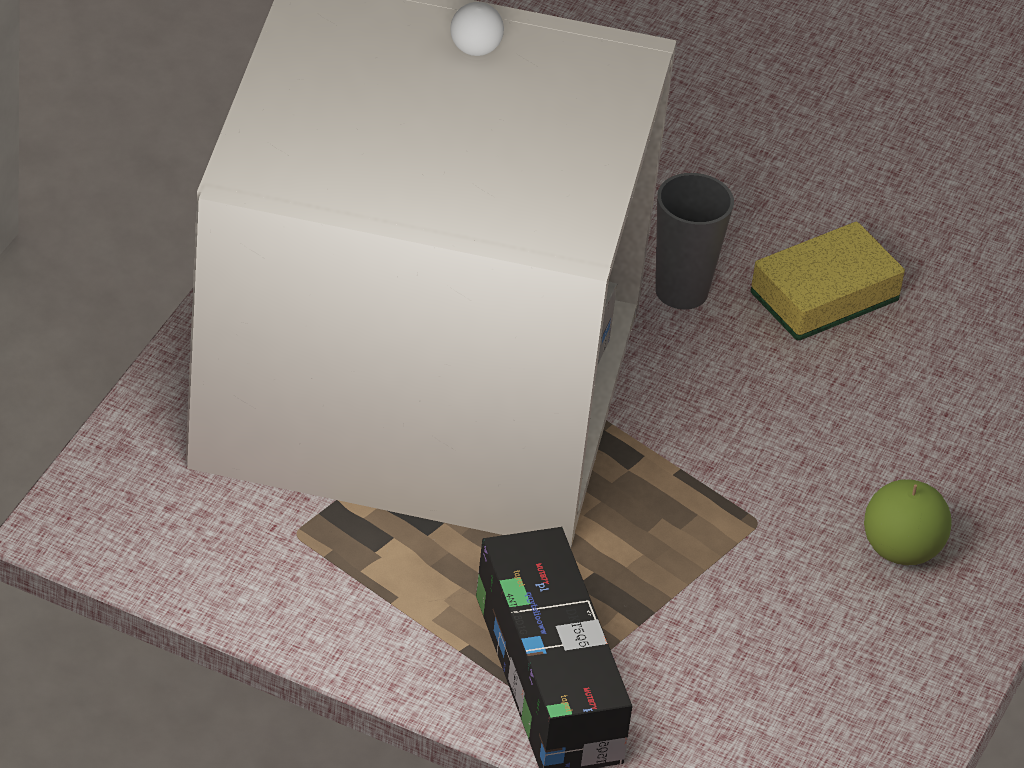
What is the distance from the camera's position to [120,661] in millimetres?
4566

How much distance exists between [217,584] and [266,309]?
0.23m

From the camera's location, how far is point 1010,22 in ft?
13.17

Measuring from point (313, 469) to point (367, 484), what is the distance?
4.5 centimetres

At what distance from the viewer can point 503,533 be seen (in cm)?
348.7

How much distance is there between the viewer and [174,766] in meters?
4.47

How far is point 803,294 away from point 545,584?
0.45 meters

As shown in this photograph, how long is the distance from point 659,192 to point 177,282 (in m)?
1.44

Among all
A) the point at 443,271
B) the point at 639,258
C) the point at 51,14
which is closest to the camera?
the point at 443,271

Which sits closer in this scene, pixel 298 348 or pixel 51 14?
pixel 298 348

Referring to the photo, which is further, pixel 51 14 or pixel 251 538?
pixel 51 14

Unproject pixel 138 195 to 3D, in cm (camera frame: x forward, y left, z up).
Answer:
(509.2, 44.1, 22.2)

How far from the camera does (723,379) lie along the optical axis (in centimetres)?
364.0

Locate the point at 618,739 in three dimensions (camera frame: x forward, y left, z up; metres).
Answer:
(3.301, -0.081, -0.272)

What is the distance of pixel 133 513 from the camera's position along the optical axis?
3.47 metres

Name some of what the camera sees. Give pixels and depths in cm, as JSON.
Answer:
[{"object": "sponge", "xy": [827, 280], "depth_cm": 368.5}, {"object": "cup", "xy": [689, 237], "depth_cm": 362.9}]

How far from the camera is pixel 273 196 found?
3316 mm

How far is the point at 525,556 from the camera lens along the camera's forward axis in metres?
3.38
